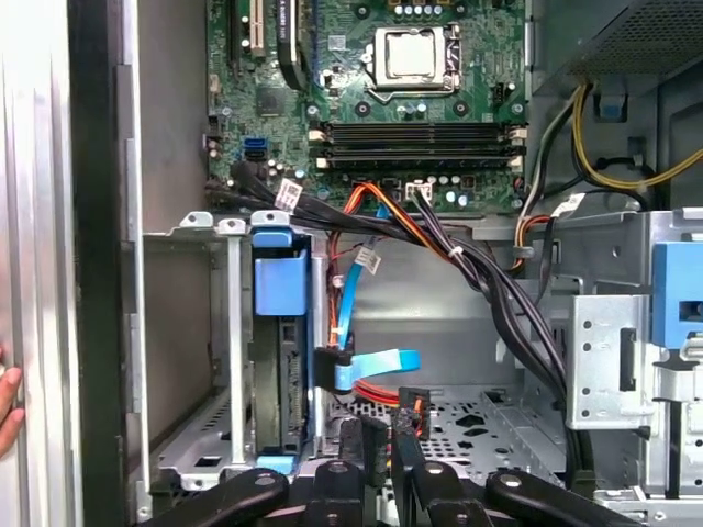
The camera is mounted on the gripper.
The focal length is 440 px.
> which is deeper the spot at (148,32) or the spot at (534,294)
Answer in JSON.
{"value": "spot at (534,294)"}
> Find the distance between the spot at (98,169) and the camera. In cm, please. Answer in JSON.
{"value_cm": 18.1}
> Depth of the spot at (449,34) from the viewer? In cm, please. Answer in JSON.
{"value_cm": 33.1}
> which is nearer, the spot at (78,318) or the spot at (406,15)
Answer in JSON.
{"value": "spot at (78,318)"}
